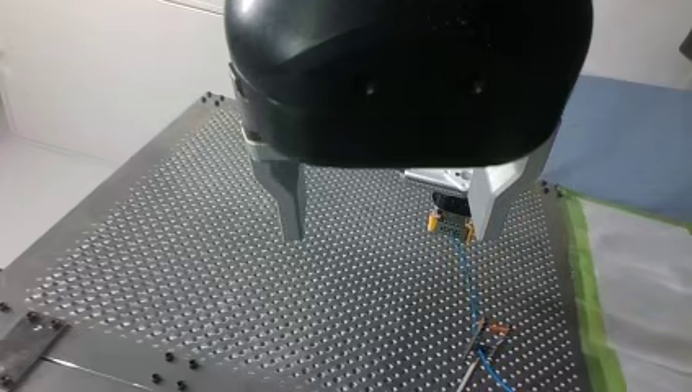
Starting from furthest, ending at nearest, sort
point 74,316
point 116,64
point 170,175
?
point 116,64
point 170,175
point 74,316

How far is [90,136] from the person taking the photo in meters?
1.869

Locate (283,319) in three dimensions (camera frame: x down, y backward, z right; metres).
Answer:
(0.144, -0.663, -0.092)

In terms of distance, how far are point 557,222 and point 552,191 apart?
120mm

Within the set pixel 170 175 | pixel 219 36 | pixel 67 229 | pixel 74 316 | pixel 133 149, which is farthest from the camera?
pixel 133 149

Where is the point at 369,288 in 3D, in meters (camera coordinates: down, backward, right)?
(0.115, -0.740, 0.027)

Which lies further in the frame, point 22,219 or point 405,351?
point 22,219

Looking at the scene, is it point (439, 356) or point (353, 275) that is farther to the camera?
point (353, 275)

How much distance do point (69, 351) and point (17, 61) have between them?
5.195 ft

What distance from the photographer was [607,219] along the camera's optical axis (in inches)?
40.51

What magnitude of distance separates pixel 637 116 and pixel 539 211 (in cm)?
56.5

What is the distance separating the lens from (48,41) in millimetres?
1656

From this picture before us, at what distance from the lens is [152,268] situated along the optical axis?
0.693 meters

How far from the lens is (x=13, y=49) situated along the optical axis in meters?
1.699

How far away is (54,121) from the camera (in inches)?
73.15

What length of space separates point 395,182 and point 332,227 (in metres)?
0.212

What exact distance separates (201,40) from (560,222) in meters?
1.191

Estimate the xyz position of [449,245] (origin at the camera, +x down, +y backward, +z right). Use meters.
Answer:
(0.059, -0.856, 0.169)

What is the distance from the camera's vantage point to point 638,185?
1175mm

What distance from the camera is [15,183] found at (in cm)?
182.0

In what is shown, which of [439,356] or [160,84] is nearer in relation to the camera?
[439,356]

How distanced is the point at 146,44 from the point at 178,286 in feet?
3.936

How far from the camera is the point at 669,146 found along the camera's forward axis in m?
1.254
